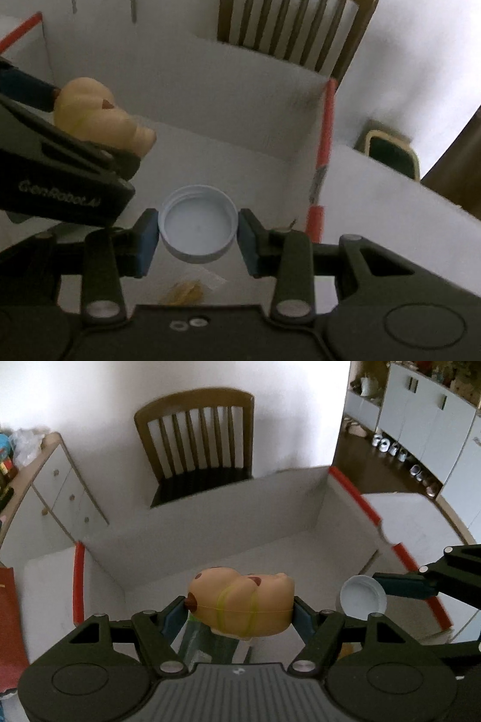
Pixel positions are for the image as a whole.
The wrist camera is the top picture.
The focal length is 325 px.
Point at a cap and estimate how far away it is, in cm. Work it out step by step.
Pixel: (198, 223)
Edges: (198, 184), (198, 263)
Apparent size = 263 − 184 = 79 px
Physical size ≈ 3.6 cm
Distance from the camera = focal length × physical size / apparent size = 325 × 3.6 / 79 = 14.8 cm
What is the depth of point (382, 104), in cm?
97.4
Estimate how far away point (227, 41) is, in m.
1.026
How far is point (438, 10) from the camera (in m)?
0.673
